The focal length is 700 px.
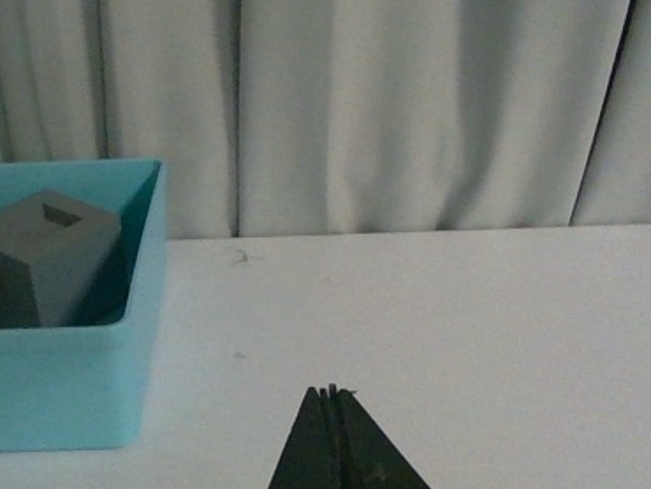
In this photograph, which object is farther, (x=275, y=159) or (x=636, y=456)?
(x=275, y=159)

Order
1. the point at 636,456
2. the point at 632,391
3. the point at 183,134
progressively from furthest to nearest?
the point at 183,134 → the point at 632,391 → the point at 636,456

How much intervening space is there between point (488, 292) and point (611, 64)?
0.706ft

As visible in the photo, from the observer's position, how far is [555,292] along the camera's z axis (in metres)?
0.61

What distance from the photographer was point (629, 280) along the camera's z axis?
63.3 centimetres

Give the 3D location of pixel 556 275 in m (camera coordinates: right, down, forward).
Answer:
(0.200, 0.027, 0.638)

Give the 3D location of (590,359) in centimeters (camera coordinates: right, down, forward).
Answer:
(19.3, 8.5, 54.0)

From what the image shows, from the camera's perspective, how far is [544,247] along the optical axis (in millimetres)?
680

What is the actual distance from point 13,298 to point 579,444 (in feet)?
1.31

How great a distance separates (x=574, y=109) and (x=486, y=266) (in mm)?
154

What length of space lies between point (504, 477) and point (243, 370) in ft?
0.62

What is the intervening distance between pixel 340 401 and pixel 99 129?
1.847 feet

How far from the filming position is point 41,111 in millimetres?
575

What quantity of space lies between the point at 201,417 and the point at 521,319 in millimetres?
270

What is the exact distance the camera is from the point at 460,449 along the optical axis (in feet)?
1.50

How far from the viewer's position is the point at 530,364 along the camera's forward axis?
1.748 feet

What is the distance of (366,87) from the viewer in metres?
0.61

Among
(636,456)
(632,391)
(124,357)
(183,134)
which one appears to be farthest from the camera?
(183,134)

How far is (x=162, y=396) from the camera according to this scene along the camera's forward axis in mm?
479

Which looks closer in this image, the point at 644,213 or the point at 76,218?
the point at 76,218

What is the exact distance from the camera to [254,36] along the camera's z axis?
55.6 centimetres

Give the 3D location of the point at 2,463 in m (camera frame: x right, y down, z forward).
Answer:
(-0.203, 0.139, 0.420)

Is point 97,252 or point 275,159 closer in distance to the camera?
point 97,252
